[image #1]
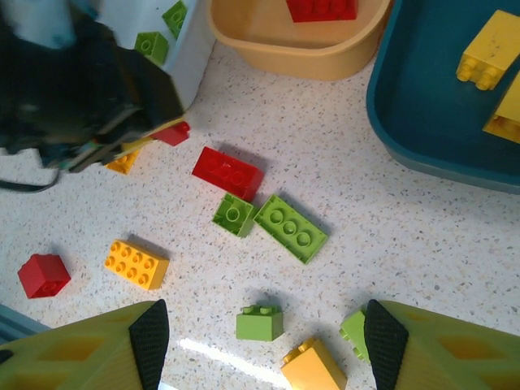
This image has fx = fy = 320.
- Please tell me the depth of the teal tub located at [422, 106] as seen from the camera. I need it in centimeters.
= 27.1
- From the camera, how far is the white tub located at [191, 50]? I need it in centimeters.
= 32.0
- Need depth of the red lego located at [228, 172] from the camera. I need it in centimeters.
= 30.4
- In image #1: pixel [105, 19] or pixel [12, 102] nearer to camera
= pixel [12, 102]
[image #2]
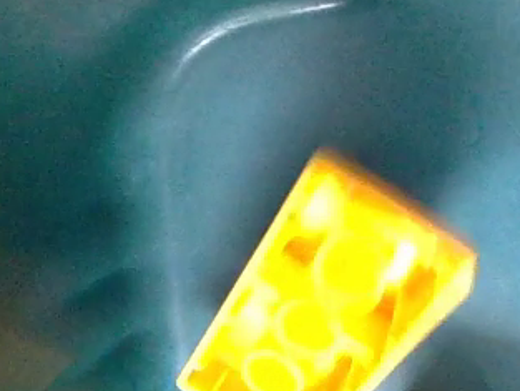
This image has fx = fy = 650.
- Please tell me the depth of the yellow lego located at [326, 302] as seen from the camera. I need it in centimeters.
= 11.8
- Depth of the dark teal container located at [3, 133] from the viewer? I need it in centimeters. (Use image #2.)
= 10.6
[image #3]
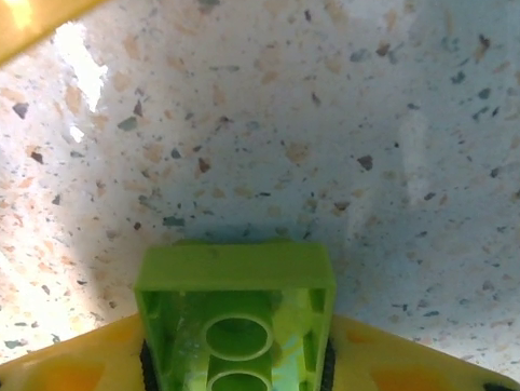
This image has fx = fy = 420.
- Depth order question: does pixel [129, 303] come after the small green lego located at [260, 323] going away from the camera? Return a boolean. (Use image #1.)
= true
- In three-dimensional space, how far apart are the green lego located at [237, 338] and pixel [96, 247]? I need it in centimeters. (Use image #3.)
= 3.1
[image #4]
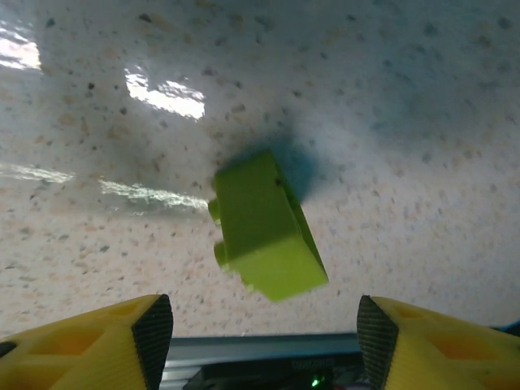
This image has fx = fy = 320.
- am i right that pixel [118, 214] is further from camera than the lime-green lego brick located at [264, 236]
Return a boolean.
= true
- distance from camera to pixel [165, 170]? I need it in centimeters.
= 9.1
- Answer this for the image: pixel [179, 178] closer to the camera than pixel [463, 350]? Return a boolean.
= false
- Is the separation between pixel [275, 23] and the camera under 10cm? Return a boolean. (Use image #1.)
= false
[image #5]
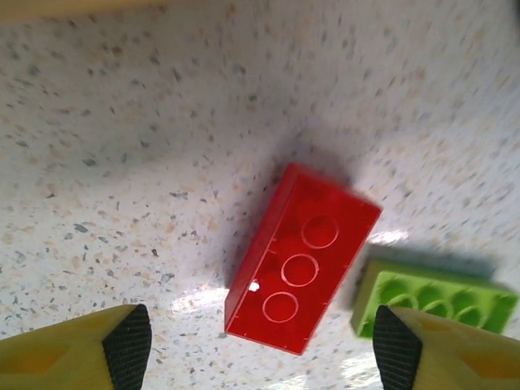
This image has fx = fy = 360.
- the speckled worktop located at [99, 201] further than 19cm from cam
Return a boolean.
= false
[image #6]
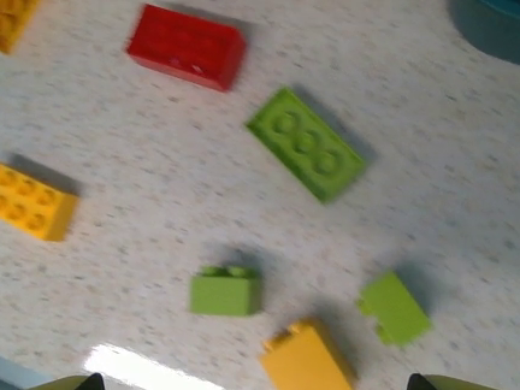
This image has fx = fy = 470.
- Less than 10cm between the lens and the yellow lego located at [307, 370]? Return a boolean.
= false
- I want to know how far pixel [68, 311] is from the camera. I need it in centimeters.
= 28.8
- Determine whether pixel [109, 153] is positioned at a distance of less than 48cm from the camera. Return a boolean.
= true
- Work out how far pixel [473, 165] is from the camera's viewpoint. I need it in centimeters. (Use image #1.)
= 24.8
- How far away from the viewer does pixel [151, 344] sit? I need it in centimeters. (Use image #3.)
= 7.2
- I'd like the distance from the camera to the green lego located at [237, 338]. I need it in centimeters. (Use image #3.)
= 7.5
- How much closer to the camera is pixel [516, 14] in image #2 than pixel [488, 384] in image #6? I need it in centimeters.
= 10.4
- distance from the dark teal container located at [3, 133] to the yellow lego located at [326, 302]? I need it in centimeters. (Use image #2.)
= 6.2
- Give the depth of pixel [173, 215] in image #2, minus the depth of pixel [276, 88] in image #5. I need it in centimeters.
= 2.1
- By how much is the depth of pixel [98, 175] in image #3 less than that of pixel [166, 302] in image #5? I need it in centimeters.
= 8.1
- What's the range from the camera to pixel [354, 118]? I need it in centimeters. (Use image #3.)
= 6.6
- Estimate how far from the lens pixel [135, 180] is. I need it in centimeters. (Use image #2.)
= 14.1
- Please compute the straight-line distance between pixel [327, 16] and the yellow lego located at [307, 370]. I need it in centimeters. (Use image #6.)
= 19.4
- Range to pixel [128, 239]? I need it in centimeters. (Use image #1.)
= 35.5
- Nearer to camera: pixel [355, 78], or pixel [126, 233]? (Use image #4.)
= pixel [355, 78]
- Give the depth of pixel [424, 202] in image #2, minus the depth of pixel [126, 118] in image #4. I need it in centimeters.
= 5.8
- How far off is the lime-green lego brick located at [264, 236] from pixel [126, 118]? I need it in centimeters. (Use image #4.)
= 4.4
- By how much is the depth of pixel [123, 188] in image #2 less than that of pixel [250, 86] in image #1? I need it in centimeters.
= 19.9
